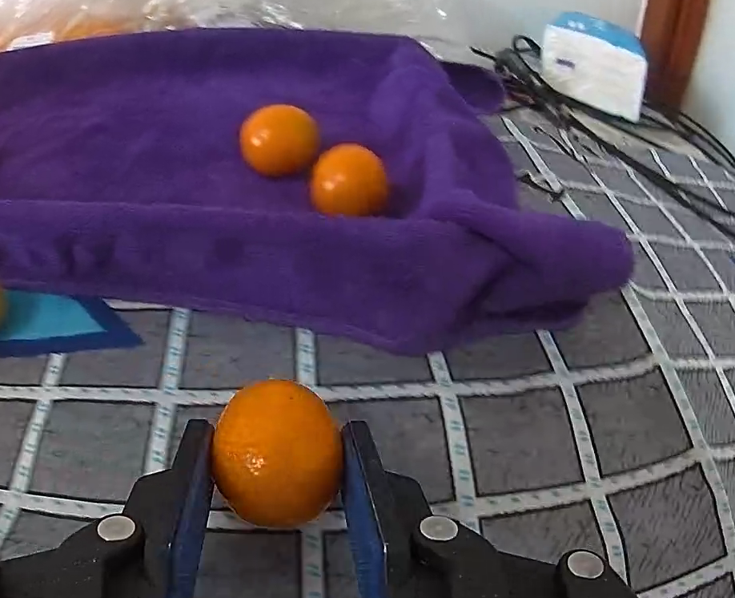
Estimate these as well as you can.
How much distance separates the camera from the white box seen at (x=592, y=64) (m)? 0.329 m
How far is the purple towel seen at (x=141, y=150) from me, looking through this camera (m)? 0.224 m
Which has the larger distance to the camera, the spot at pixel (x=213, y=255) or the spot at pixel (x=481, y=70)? the spot at pixel (x=481, y=70)
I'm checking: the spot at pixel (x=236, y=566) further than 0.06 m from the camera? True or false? true
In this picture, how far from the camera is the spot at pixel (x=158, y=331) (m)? 0.154 m
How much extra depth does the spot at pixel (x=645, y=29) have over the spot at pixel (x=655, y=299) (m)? 0.254 m
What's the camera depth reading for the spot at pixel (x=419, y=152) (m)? 0.205 m
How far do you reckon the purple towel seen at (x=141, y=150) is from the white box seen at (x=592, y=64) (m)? 0.331 m
